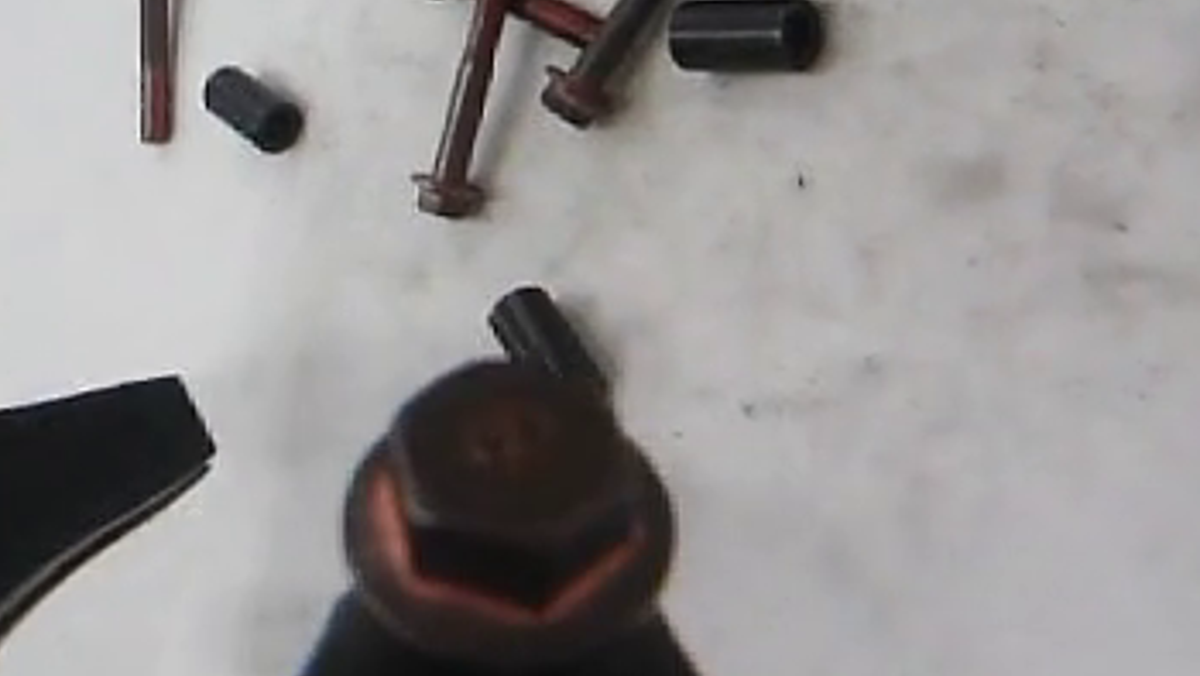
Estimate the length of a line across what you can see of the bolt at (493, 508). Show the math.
True size ~ 1.9 cm
Endpoints: (422, 387), (580, 656)
Apparent size = sqrt((580 - 422)**2 + (656 - 387)**2) = 312 px
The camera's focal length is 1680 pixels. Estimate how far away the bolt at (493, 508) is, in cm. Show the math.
Distance = focal length * true size / apparent size = 1680 * 1.9 / 312 = 10.2 cm
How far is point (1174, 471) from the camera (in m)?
0.327
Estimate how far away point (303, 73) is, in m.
0.528
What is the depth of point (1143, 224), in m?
0.340
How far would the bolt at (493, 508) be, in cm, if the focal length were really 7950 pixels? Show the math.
Distance = focal length * true size / apparent size = 7950 * 1.9 / 312 = 48.4 cm
